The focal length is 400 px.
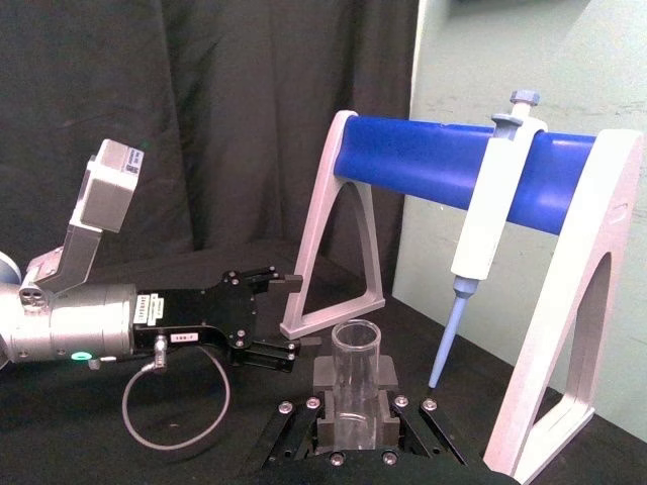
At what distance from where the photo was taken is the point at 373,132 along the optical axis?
1.384ft

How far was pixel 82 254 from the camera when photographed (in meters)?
0.257

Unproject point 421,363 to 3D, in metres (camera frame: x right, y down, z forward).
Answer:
(0.120, 0.147, 0.486)

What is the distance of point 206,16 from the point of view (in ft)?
2.165

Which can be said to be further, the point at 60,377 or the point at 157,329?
the point at 60,377

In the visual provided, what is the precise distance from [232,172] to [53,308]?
1.726ft

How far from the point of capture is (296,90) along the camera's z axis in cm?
77.3

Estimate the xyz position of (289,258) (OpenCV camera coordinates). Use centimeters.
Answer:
(-6.3, 2.8, 76.8)

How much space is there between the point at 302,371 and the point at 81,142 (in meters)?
0.494

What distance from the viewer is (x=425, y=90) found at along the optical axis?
2.810 feet

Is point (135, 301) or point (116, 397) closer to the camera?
point (135, 301)

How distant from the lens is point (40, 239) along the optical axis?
64.5 cm

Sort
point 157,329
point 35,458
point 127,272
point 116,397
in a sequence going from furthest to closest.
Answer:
point 127,272
point 116,397
point 35,458
point 157,329

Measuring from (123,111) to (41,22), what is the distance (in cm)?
14.5

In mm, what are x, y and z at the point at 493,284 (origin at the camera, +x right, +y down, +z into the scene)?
(360, 87, 835)

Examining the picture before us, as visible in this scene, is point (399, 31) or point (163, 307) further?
point (399, 31)

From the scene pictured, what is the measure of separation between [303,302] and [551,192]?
0.322 meters

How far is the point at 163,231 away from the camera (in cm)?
74.4

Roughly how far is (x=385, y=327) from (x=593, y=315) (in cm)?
27.2

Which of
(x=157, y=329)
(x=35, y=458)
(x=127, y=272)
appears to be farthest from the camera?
(x=127, y=272)

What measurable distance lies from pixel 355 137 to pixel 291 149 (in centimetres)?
39.5

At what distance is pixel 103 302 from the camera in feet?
1.008

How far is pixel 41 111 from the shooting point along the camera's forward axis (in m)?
0.579
